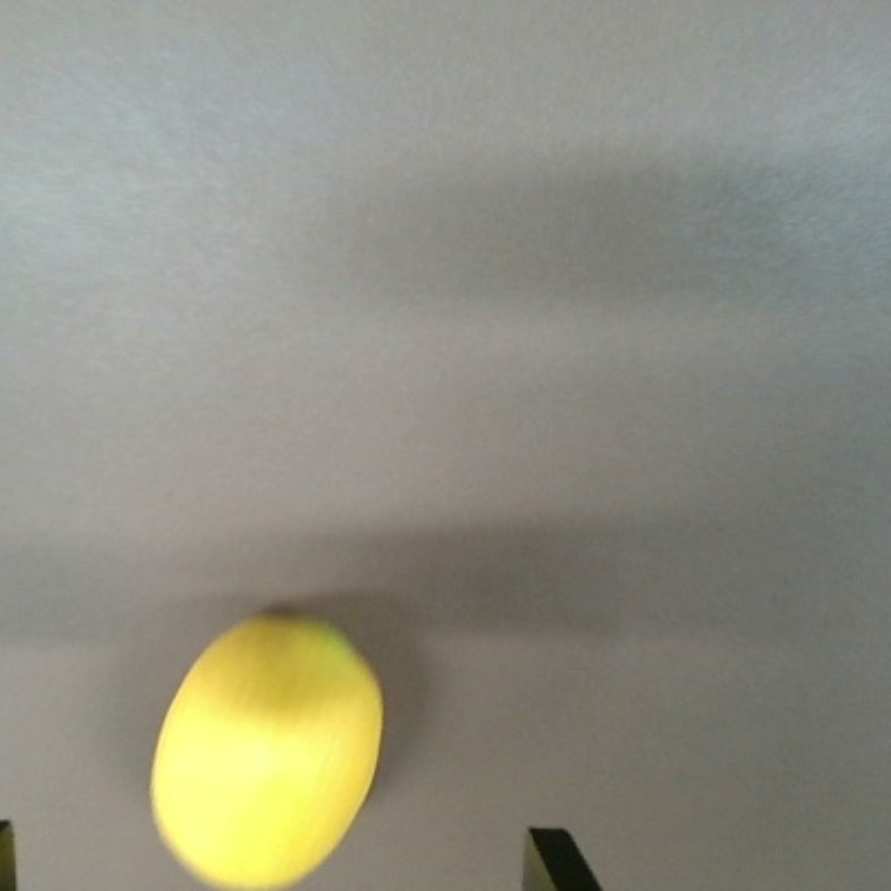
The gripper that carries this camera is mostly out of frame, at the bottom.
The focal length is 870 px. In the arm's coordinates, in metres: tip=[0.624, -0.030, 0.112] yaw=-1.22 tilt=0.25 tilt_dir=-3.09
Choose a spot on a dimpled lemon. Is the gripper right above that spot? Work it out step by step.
Dimpled lemon: pixel (266, 751)
Going straight down, the gripper lands at: (307, 686)
Error right in the picture: about -0.010 m
Error up in the picture: about -0.013 m
Picture right, in the arm's axes = (cos(yaw), sin(yaw)) = (cos(-1.22), sin(-1.22)) = (0.344, -0.939)
Picture up, in the arm's axes = (-sin(yaw), cos(yaw)) = (0.939, 0.344)
Move = error right * picture right + error up * picture up = -0.010 * (0.344, -0.939) + (-0.013) * (0.939, 0.344) = (-0.016, 0.005) m
New position = tip + move = (0.624, -0.030) + (-0.016, 0.005) = (0.608, -0.025) m
Length of the move = sqrt((-0.016)^2 + 0.005^2) = 0.017 m
Lined up (within 0.02 m)? 0.017 < 0.02, so yes
